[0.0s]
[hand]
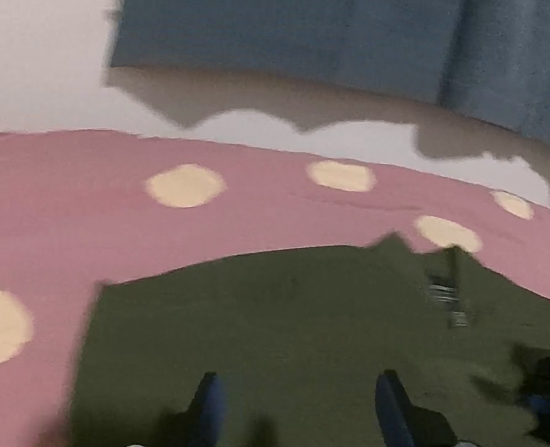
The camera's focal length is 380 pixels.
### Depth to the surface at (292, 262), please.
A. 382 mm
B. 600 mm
A

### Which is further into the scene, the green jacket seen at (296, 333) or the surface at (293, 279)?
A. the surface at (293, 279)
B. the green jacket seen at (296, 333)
A

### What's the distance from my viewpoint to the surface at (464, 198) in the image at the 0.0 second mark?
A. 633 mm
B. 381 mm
A

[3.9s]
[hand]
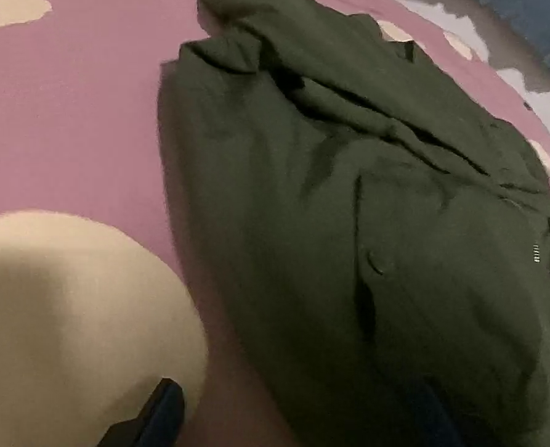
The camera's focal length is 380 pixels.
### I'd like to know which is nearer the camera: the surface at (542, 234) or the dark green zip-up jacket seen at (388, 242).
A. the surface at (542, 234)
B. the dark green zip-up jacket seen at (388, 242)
B

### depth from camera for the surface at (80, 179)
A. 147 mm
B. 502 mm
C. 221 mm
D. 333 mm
A

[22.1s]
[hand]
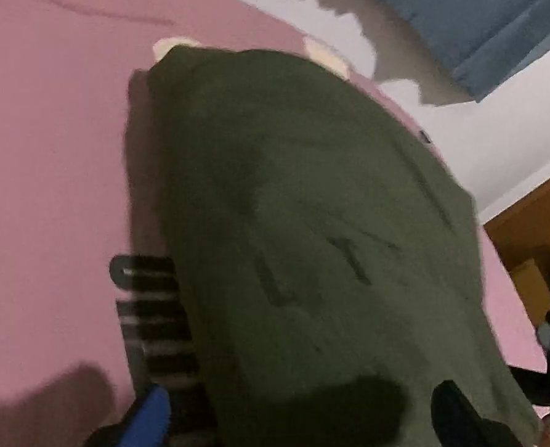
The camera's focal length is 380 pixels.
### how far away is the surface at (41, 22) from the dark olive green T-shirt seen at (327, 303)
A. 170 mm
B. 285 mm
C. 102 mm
B

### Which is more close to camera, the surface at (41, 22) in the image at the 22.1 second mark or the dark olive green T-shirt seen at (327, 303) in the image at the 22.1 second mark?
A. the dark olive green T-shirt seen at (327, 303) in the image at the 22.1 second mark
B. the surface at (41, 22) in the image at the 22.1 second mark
A

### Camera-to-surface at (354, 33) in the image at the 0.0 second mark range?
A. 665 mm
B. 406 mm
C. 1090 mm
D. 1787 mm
A

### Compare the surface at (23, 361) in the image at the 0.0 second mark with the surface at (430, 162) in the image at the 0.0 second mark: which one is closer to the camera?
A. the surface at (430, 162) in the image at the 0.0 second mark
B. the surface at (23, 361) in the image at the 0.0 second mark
B

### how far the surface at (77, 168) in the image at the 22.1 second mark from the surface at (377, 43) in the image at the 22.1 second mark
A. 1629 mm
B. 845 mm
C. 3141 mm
B

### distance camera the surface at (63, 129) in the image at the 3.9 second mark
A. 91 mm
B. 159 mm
B

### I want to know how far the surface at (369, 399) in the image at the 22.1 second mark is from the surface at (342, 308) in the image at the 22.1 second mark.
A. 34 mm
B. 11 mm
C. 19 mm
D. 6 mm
A

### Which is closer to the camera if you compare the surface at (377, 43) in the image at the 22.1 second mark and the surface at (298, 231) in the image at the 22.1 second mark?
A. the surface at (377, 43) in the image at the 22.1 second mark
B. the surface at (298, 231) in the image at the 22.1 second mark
B

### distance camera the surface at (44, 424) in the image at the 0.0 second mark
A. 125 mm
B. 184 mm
B

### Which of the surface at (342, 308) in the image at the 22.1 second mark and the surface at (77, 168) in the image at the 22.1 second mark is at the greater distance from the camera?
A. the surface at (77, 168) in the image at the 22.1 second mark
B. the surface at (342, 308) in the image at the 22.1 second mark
A

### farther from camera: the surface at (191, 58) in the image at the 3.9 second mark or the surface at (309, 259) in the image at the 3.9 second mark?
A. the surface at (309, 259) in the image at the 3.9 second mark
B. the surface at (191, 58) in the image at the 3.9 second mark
B

